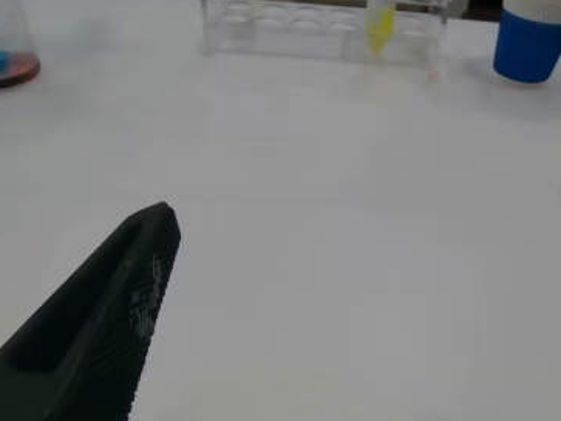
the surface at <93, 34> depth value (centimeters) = 56.4
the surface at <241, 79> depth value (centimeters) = 49.1
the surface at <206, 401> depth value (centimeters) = 23.9
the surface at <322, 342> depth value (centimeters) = 26.4
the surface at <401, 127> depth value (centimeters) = 42.9
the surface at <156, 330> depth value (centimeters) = 27.2
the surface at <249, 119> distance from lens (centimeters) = 43.7
